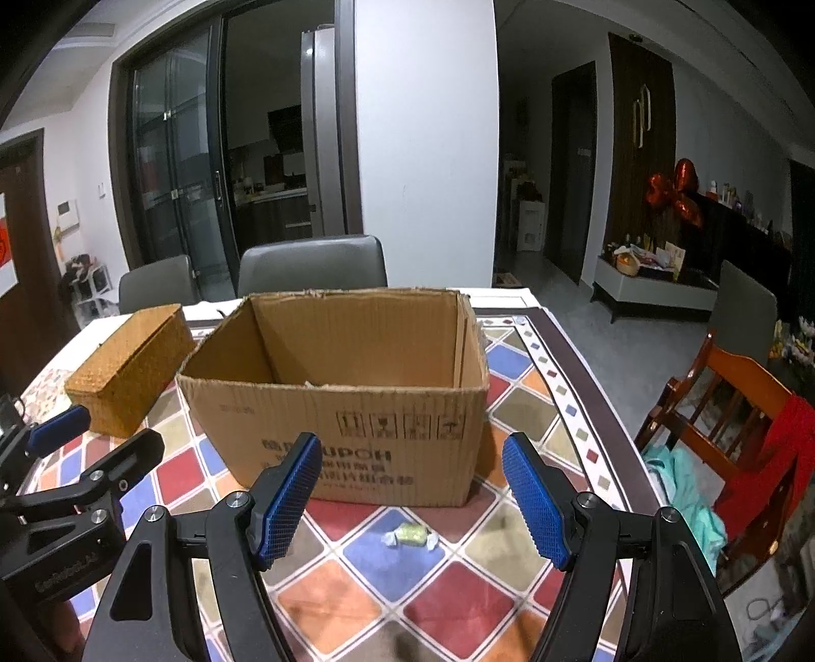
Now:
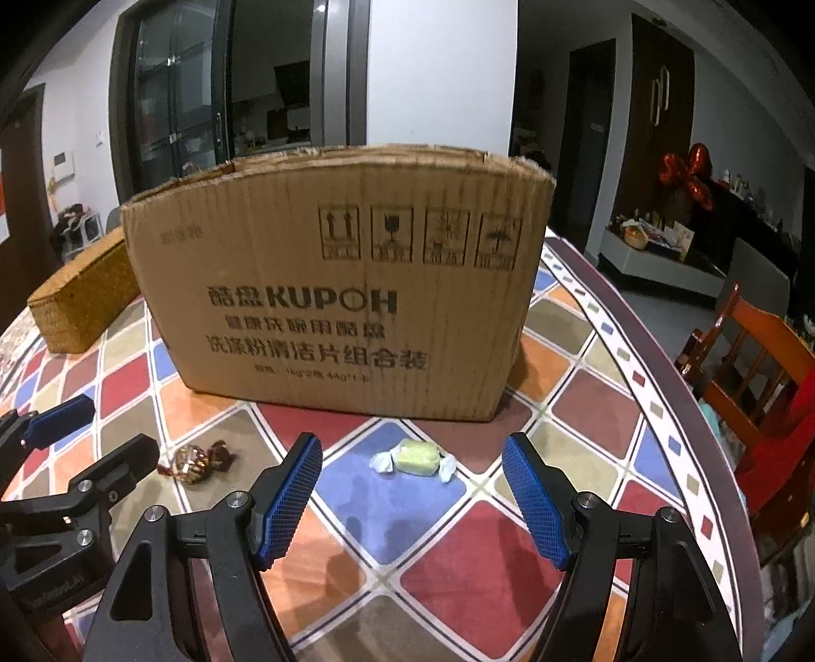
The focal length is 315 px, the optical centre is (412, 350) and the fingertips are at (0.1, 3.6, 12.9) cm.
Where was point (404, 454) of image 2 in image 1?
[403, 533]
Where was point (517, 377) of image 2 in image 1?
[486, 468]
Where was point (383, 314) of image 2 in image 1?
[383, 461]
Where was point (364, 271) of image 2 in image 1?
[369, 441]
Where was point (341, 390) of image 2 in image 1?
[358, 493]
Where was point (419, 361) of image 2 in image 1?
[409, 481]
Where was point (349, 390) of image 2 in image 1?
[363, 493]
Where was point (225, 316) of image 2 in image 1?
[275, 454]
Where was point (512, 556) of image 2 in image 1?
[476, 595]
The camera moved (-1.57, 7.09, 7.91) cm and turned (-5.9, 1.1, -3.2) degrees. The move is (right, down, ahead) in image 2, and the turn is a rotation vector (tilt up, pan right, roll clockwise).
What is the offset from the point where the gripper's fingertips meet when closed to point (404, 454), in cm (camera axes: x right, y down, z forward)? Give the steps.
Same point in image 1: (403, 533)
Lens distortion: too large to triangulate
Depth ≈ 16.6 cm
Right of the camera ≈ -0.4 cm
Down from the camera ≈ 5.7 cm
Offset = (right, down, depth) - fingertips = (-0.4, 5.7, 16.6) - (0.1, 3.6, 12.9) = (-0.5, 2.1, 3.7) cm
Would the fingertips close on that exact spot? no
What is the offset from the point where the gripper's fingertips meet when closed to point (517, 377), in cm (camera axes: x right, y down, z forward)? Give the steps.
Same point in image 1: (486, 468)
Lens distortion: too large to triangulate
Depth ≈ 22.8 cm
Right of the camera ≈ 7.9 cm
Down from the camera ≈ 2.0 cm
Offset = (right, down, depth) - fingertips = (7.9, 2.0, 22.8) - (0.1, 3.6, 12.9) = (7.8, -1.6, 9.9) cm
Would the fingertips close on that exact spot? no
